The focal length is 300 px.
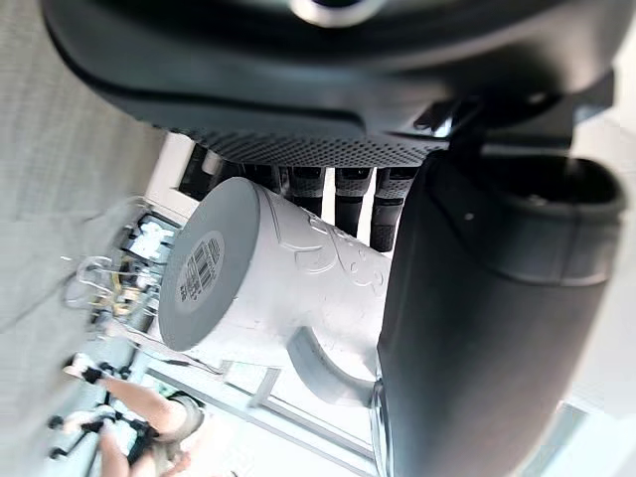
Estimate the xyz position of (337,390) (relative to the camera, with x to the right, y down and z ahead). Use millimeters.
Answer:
(2, 43, 92)

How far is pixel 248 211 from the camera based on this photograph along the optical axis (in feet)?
0.325

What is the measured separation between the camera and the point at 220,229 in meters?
0.107

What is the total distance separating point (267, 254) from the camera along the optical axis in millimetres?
94

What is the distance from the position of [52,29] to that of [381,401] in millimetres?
100

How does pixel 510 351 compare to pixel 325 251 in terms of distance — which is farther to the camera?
pixel 325 251

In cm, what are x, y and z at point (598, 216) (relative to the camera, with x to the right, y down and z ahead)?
(3.8, -0.5, 4.2)

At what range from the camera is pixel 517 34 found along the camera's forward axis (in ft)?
0.130

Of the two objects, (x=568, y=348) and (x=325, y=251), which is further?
(x=325, y=251)

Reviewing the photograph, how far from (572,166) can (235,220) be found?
0.299ft

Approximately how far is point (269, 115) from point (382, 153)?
0.033 m

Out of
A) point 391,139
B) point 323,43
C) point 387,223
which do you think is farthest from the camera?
point 387,223

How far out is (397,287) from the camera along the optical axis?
0.223ft

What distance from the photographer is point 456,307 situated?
5.2 centimetres

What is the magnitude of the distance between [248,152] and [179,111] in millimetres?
32

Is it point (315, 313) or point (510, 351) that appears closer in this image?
point (510, 351)

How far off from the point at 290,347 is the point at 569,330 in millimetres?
78

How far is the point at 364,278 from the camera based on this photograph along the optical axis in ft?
0.396

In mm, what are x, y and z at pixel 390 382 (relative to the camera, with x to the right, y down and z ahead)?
(14, 32, 73)

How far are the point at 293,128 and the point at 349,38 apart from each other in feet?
0.073

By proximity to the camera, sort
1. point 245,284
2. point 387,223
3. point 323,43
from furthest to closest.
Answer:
point 387,223 > point 245,284 > point 323,43

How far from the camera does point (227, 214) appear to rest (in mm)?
107

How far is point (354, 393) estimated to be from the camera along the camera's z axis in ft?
0.299
